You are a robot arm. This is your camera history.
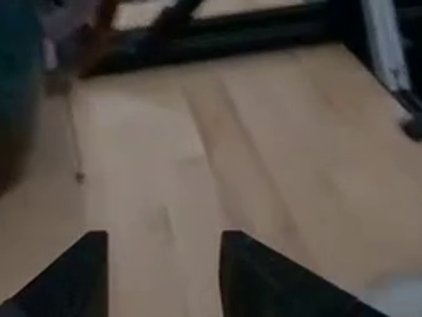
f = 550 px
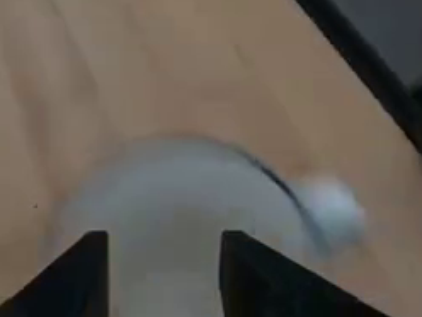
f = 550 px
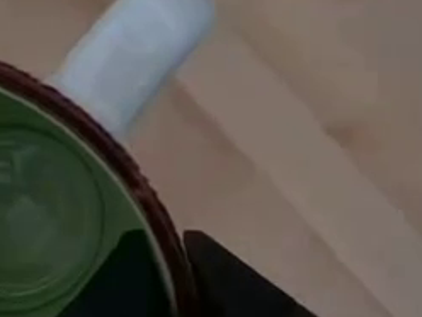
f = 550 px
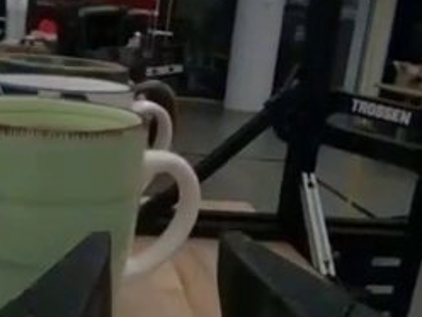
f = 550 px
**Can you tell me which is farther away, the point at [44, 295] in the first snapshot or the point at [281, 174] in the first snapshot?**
the point at [281, 174] in the first snapshot

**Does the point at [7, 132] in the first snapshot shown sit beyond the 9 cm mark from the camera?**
yep

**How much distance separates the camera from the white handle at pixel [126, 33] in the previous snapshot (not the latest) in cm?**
9.5 cm

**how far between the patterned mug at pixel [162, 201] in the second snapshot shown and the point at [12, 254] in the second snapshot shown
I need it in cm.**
13.6 cm

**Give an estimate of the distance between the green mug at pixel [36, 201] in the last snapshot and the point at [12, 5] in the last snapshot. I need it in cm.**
238.7 cm

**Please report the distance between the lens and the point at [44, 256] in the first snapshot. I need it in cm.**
20.9 cm

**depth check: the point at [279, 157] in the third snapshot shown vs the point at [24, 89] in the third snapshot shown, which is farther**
the point at [279, 157] in the third snapshot shown

